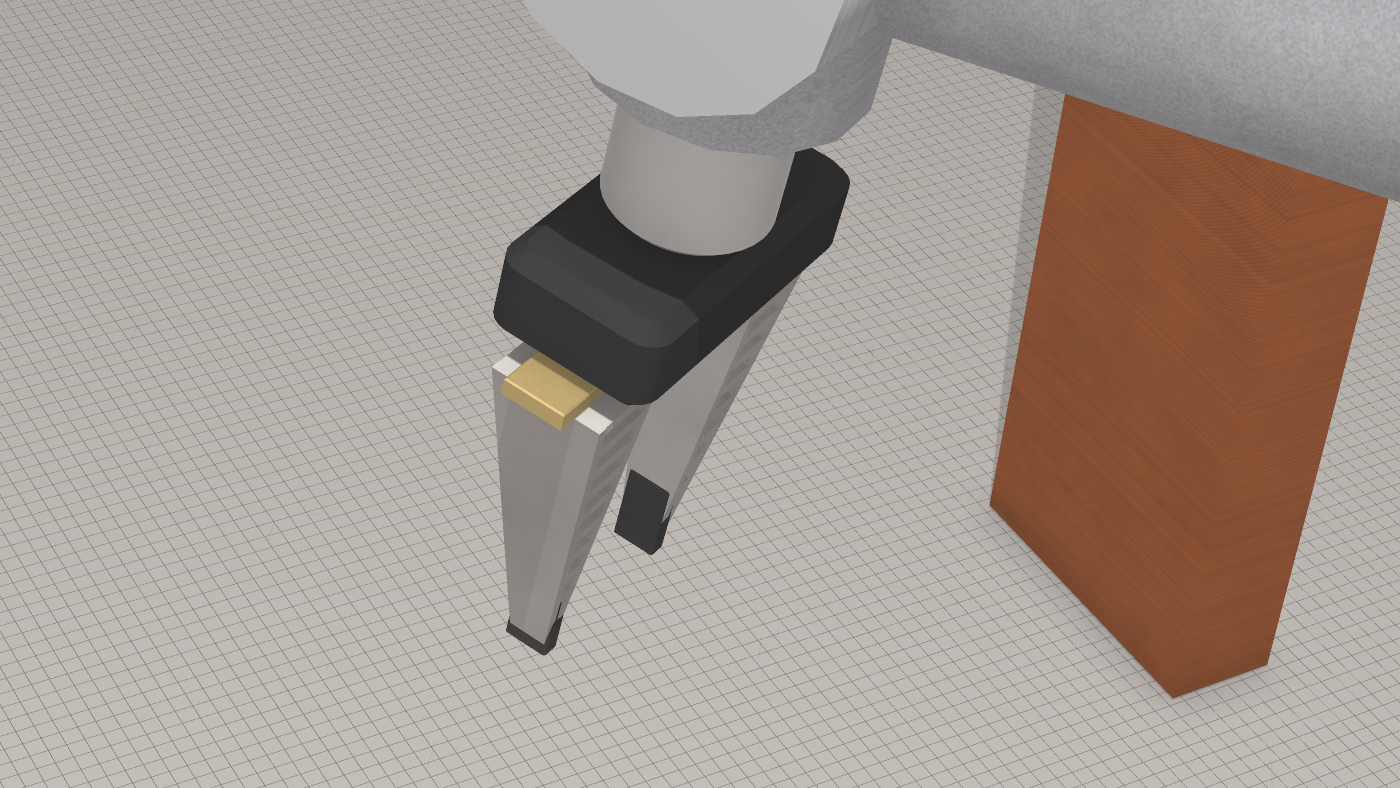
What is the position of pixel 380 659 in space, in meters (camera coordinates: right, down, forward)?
(-0.242, 0.201, 2.491)

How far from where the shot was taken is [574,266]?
850mm

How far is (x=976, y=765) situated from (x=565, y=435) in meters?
1.627

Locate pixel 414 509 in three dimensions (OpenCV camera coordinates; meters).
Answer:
(-0.229, 0.093, 2.634)

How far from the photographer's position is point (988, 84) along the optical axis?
3.221m

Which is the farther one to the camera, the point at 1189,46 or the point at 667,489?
the point at 667,489

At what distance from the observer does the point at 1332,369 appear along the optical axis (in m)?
2.385

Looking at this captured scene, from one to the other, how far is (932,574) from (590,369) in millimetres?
1792

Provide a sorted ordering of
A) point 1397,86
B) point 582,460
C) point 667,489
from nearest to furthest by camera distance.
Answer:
point 1397,86, point 582,460, point 667,489

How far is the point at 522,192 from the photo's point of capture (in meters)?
3.002

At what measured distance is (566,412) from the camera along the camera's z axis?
85.4 centimetres

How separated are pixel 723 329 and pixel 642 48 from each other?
116mm

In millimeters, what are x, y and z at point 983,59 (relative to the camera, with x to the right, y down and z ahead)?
(66, -78, 762)

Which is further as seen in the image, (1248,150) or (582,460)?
(582,460)

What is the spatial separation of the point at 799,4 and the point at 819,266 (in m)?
2.206

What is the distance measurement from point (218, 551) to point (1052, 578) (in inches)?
26.11

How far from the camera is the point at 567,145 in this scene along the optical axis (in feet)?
10.072

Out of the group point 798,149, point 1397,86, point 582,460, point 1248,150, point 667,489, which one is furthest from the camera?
point 667,489

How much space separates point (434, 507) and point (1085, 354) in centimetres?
53.7

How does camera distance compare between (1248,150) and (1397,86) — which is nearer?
(1397,86)

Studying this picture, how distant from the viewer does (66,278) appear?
2.838 metres

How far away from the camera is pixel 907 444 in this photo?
275.7 centimetres

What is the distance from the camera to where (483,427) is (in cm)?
272.5
